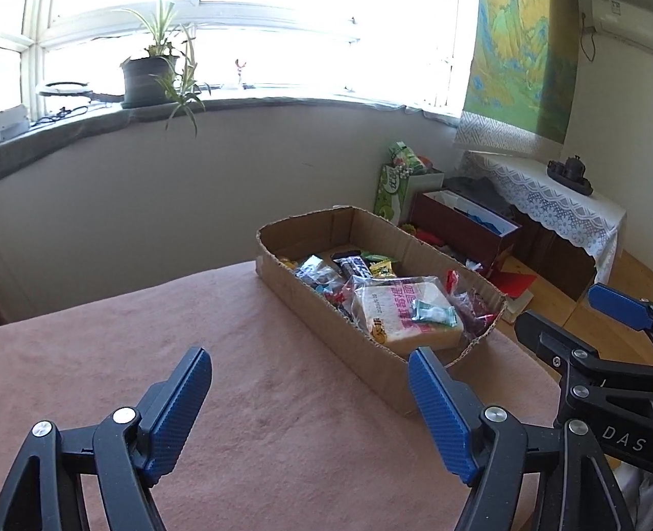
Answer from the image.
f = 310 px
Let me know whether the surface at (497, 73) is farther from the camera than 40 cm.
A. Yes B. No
A
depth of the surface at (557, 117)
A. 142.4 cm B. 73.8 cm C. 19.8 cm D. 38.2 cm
A
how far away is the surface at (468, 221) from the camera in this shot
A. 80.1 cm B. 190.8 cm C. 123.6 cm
A
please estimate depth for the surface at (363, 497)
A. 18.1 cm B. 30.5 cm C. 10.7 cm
A
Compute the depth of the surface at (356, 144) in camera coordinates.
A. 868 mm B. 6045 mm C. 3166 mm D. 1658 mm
A
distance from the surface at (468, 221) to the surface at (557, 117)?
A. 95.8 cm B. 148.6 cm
B
